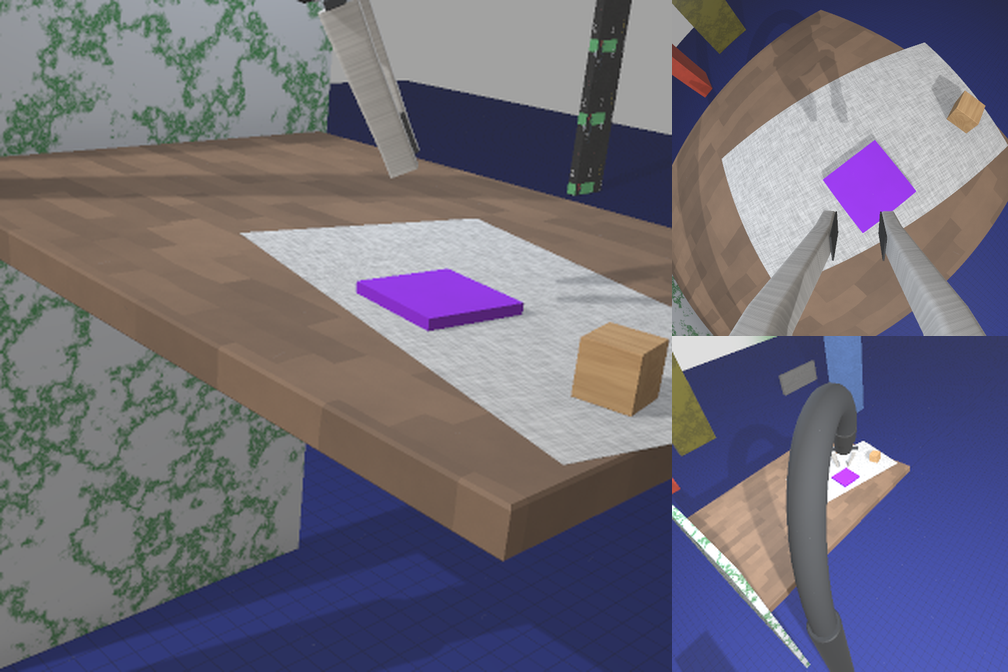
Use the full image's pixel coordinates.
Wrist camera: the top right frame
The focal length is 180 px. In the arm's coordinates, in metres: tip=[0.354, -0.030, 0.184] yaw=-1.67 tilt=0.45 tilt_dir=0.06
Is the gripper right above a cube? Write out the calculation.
Cube: at (966, 112)
Where the gripper would land: (863, 212)
Offset right in the image ≈ 0.132 m
Offset up in the image ≈ 0.120 m
Image right, in the arm's axes = (cos(yaw), sin(yaw)) = (cos(-1.67), sin(-1.67)) = (-0.099, -0.995)
Image up, in the arm's axes = (-sin(yaw), cos(yaw)) = (0.995, -0.099)
Move = offset right × image right + offset up × image up = 0.132 × (-0.099, -0.995) + 0.120 × (0.995, -0.099) = (0.106, -0.143) m
New position = tip + move = (0.354, -0.030) + (0.106, -0.143) = (0.460, -0.173) m
Distance to move = √(0.106² + (-0.143)²) = 0.178 m
Lined up (within 0.02 m)? 0.178 ≥ 0.02, so no
